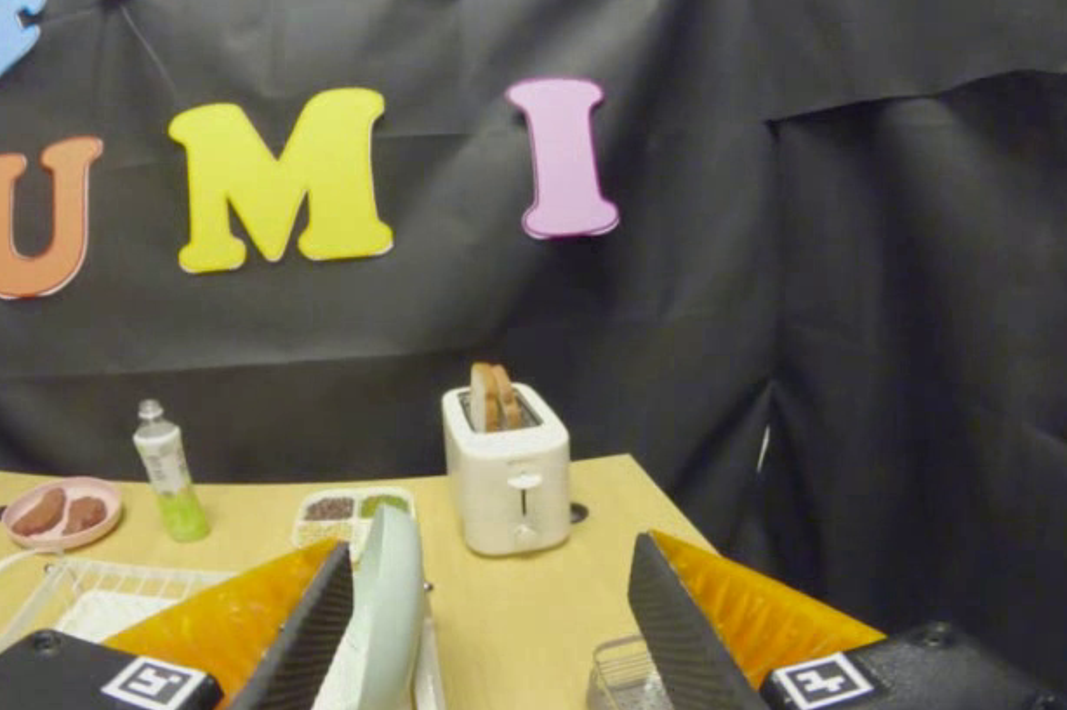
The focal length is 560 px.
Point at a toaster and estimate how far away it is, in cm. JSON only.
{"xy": [506, 464], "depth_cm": 57.0}
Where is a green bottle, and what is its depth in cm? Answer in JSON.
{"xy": [159, 441], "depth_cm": 57.2}
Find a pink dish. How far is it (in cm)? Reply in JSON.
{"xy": [58, 537], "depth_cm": 51.2}
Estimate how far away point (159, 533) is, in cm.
60.6
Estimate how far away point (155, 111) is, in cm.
72.3
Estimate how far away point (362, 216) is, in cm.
83.8
